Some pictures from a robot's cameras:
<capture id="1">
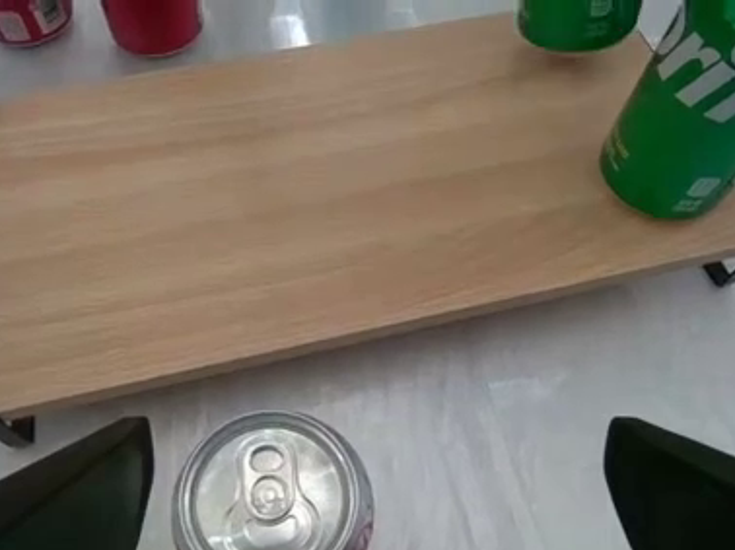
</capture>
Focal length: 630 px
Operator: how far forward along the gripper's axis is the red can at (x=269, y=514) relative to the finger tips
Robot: Approximately 6.1 centimetres.
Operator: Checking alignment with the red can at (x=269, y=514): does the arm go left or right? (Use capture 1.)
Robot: Left.
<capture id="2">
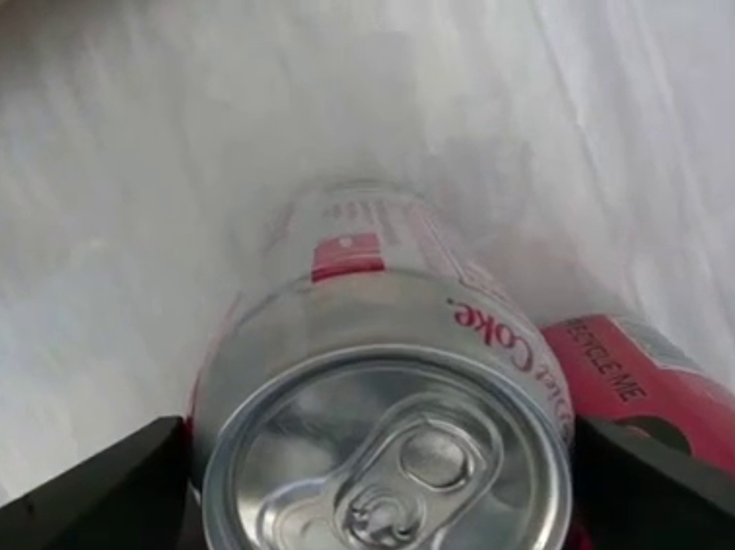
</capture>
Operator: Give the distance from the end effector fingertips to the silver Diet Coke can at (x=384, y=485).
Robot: Approximately 1.6 centimetres.
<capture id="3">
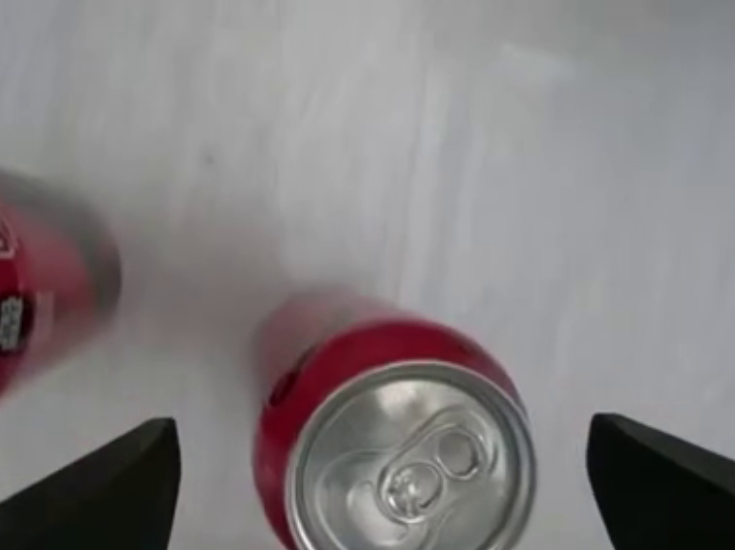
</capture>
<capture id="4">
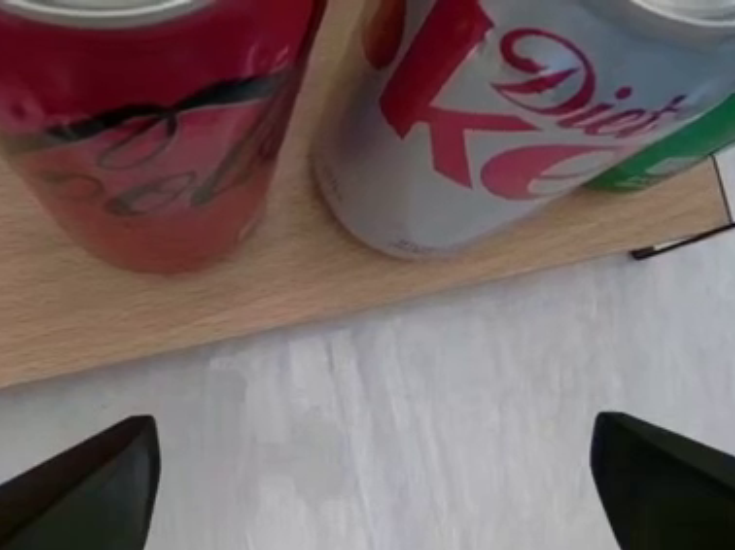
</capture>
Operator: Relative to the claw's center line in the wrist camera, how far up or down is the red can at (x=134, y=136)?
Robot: 5.3 centimetres up.
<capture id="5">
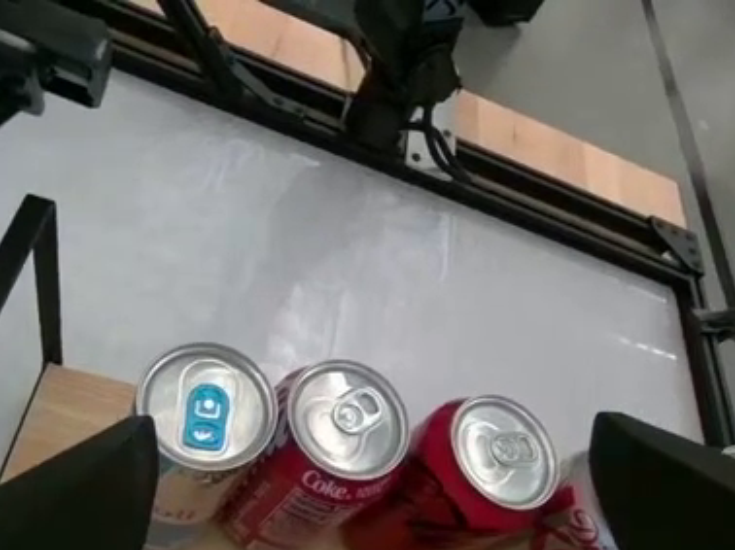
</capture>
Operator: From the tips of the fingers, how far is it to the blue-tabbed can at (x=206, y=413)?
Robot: Approximately 13.0 centimetres.
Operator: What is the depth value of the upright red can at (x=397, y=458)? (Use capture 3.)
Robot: Approximately 12.3 centimetres.
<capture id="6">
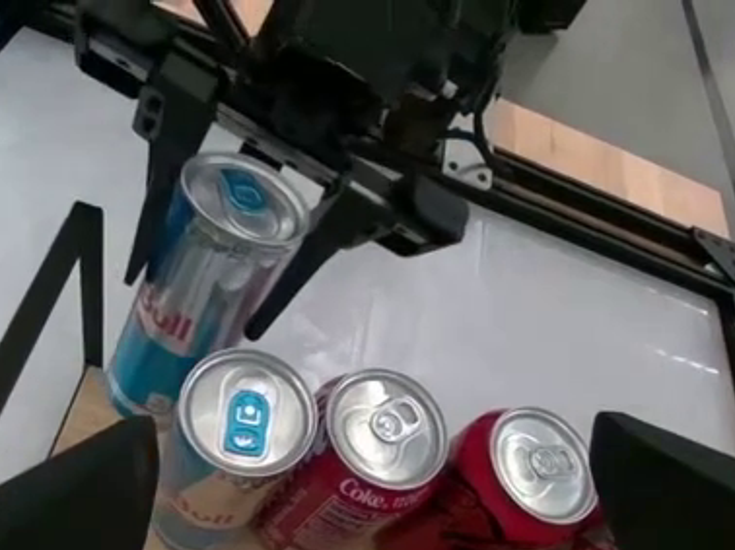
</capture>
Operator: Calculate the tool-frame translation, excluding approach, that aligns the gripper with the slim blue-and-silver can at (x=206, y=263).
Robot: 5.2 centimetres left and 0.4 centimetres up.
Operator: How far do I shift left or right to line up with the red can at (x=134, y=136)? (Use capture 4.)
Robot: 3.8 centimetres left.
